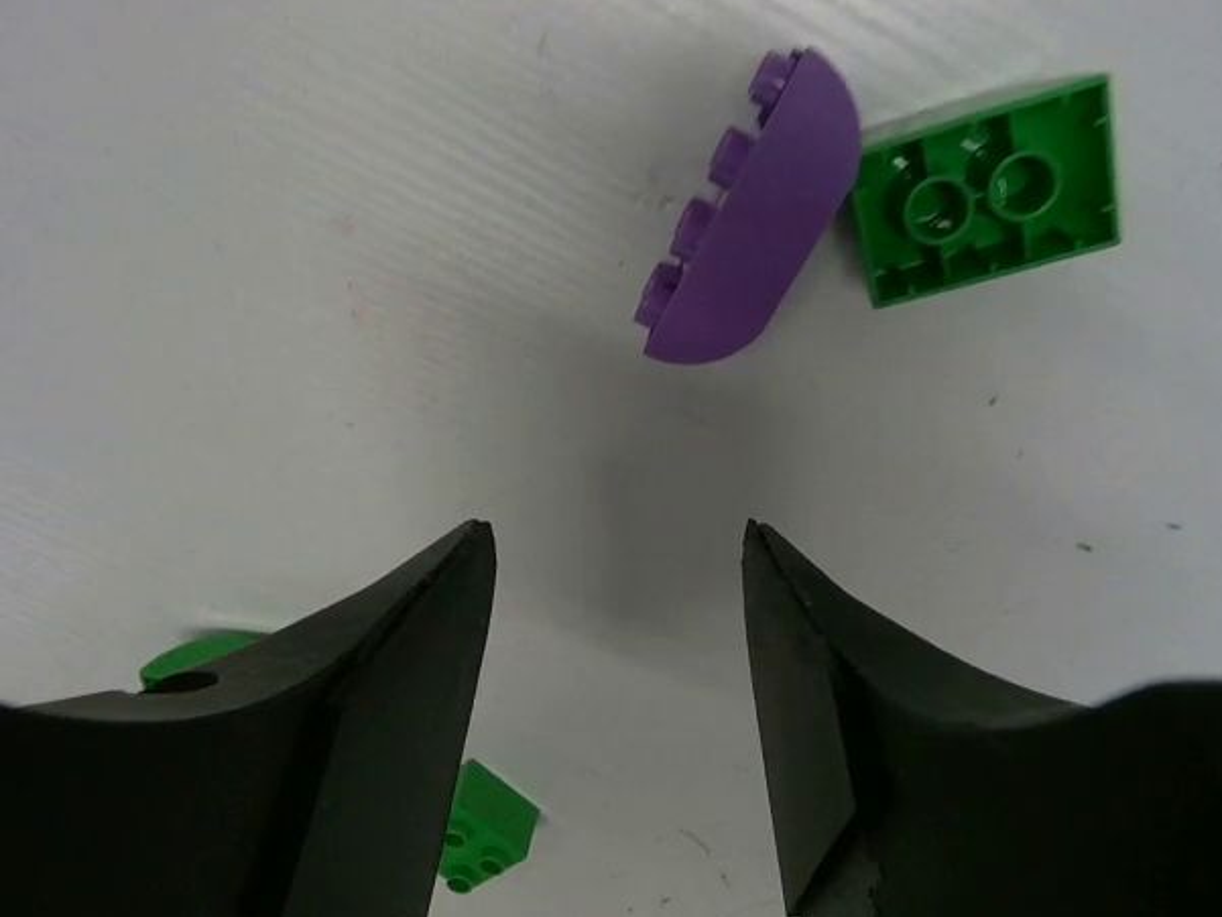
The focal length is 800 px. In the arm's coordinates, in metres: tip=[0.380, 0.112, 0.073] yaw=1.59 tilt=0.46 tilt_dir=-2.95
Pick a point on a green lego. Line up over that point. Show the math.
Green lego: pixel (987, 186)
Where the gripper would land: (646, 420)
Error right in the image: about 0.067 m
Error up in the image: about 0.061 m
Image right, in the arm's axes = (cos(yaw), sin(yaw)) = (cos(1.59), sin(1.59)) = (-0.019, 1.000)
Image up, in the arm's axes = (-sin(yaw), cos(yaw)) = (-1.000, -0.019)
Move = error right * image right + error up * image up = 0.067 * (-0.019, 1.000) + 0.061 * (-1.000, -0.019) = (-0.062, 0.066) m
New position = tip + move = (0.380, 0.112) + (-0.062, 0.066) = (0.318, 0.178) m
Distance to move = sqrt((-0.062)^2 + 0.066^2) = 0.091 m
Lined up before moving (within 0.02 m)? 0.091 >= 0.02, so no
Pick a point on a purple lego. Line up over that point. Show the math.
Purple lego: pixel (743, 245)
Where the gripper would land: (646, 420)
Error right in the image: about 0.021 m
Error up in the image: about 0.051 m
Image right, in the arm's axes = (cos(yaw), sin(yaw)) = (cos(1.59), sin(1.59)) = (-0.019, 1.000)
Image up, in the arm's axes = (-sin(yaw), cos(yaw)) = (-1.000, -0.019)
Move = error right * image right + error up * image up = 0.021 * (-0.019, 1.000) + 0.051 * (-1.000, -0.019) = (-0.051, 0.020) m
New position = tip + move = (0.380, 0.112) + (-0.051, 0.020) = (0.329, 0.132) m
Distance to move = sqrt((-0.051)^2 + 0.020^2) = 0.055 m
Lined up before moving (within 0.02 m)? 0.055 >= 0.02, so no
